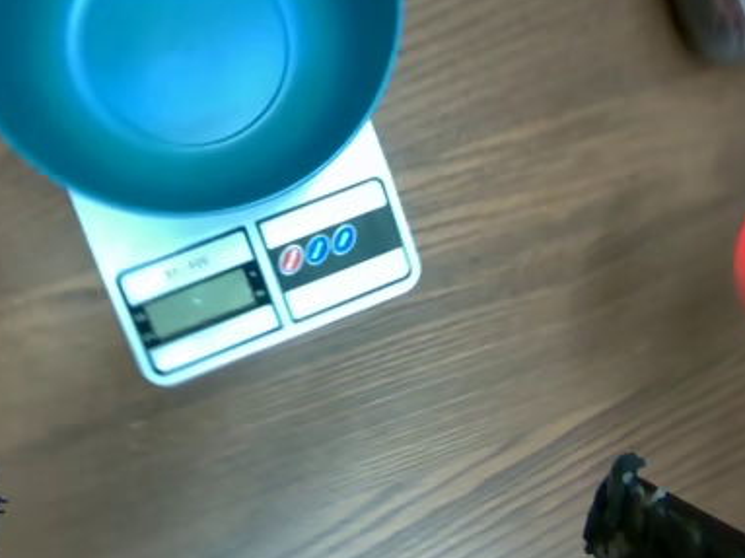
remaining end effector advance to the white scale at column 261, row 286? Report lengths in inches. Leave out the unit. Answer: 8.4
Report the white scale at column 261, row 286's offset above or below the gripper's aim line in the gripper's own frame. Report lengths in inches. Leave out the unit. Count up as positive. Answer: -2.8
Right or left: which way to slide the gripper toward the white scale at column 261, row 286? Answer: left
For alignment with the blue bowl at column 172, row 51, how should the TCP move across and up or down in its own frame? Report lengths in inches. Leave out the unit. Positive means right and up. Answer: [-2.3, 1.5]
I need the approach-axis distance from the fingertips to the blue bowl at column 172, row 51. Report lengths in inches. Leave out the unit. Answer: 9.4
